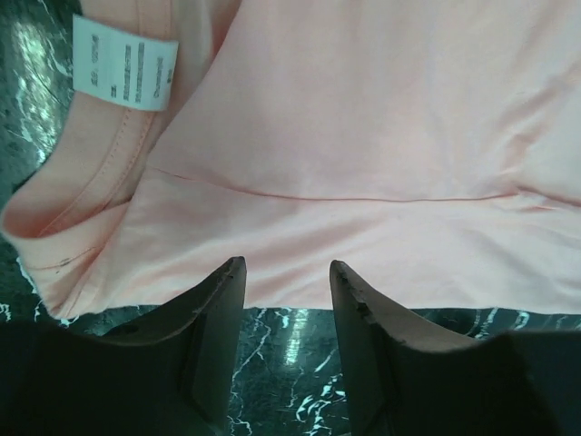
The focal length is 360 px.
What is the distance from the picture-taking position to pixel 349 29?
148 mm

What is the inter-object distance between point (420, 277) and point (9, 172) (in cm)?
24.8

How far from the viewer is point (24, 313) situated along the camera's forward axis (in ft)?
0.551

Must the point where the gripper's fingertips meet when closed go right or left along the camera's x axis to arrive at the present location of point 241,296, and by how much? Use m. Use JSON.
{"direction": "left", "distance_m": 0.019}

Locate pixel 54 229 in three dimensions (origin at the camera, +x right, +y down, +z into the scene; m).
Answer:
(-0.102, 0.003, 0.151)

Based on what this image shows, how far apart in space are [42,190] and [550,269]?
0.377 metres

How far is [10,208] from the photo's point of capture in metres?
0.141

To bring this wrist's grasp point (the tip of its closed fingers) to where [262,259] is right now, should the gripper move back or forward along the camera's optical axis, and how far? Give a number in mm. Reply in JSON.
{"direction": "forward", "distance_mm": 52}

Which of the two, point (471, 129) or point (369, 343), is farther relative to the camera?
point (471, 129)

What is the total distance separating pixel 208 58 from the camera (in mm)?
135

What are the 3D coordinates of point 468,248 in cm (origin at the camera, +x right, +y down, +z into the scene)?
(13.2, 2.0, 26.2)

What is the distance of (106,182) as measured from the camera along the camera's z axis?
148 mm

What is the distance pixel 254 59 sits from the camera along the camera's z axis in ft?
0.466

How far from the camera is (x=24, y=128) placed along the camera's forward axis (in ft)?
0.422

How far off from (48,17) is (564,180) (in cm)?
31.2

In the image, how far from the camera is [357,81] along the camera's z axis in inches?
6.37

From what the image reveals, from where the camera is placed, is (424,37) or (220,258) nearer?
(424,37)

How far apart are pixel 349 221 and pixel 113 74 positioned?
0.453 ft

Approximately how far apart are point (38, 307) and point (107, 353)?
0.528 feet

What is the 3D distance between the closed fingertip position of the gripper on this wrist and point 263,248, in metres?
0.050

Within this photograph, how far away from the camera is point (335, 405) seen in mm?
323

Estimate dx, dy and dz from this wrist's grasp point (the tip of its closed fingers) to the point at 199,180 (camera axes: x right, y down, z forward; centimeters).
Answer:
(-4.1, -3.8, 1.6)

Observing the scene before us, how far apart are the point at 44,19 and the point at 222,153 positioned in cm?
7.5

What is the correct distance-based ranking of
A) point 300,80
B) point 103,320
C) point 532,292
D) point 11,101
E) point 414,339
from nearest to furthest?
point 414,339 → point 11,101 → point 300,80 → point 103,320 → point 532,292

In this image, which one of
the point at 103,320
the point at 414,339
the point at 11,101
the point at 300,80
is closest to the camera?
the point at 414,339

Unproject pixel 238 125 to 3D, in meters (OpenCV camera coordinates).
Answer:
(-0.023, -0.041, 0.154)
